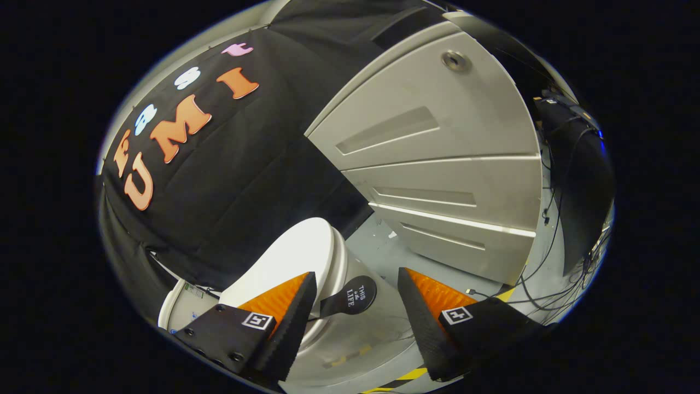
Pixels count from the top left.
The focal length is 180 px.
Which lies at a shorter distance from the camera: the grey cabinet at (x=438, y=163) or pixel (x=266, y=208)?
The grey cabinet at (x=438, y=163)
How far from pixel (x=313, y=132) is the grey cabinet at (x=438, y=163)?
26.0 cm
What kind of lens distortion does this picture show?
It shows strong fisheye distortion, with a curved view surrounded by black.
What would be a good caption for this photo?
A wrist camera's view of a two-fingered gripper in front of a white rounded object and a grey cabinet.
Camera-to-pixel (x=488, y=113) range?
9.4 cm
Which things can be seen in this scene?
There are black and orange gripper fingers, a white rounded object with a black tag, a grey cabinet, a black cloth with colourful letters, cables and yellow-and-black floor tape.
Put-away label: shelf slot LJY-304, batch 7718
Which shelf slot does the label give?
The label gives shelf slot LJY-304.
